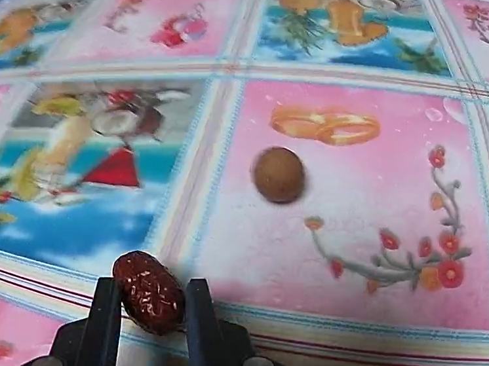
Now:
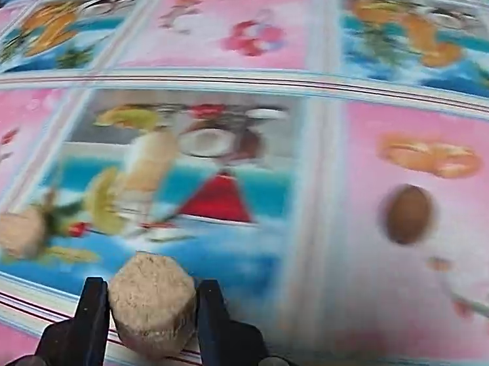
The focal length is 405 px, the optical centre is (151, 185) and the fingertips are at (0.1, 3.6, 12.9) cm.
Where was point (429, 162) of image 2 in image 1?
[321, 130]
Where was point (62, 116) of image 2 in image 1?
[7, 107]
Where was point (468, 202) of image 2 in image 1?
[358, 167]
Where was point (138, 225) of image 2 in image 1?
[49, 192]
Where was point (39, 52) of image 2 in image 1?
[0, 53]
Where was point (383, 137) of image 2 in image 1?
[277, 110]
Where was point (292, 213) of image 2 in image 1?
[175, 178]
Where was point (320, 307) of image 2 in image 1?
[187, 259]
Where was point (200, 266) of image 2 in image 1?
[91, 224]
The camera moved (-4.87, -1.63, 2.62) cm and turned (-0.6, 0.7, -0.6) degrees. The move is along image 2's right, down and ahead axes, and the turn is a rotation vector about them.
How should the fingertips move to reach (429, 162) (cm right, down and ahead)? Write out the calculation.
In image 1: (321, 130)
Lens distortion: too large to triangulate
Depth by eye ≈ 15.3 cm
Right of the camera ≈ 12.7 cm
Down from the camera ≈ -1.1 cm
From the fingertips = (right, down, depth) - fingertips = (12.7, -1.1, 15.3) - (0.1, 3.6, 12.9) = (12.6, -4.7, 2.4) cm
Would the fingertips close on that exact spot? no
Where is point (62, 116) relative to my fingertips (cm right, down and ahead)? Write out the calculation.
In image 1: (7, 107)
Lens distortion: too large to triangulate
Depth by eye ≈ 23.6 cm
Right of the camera ≈ -5.3 cm
Down from the camera ≈ -4.2 cm
From the fingertips = (right, down, depth) - fingertips = (-5.3, -4.2, 23.6) - (0.1, 3.6, 12.9) = (-5.4, -7.8, 10.7) cm
Would the fingertips close on that exact spot? no
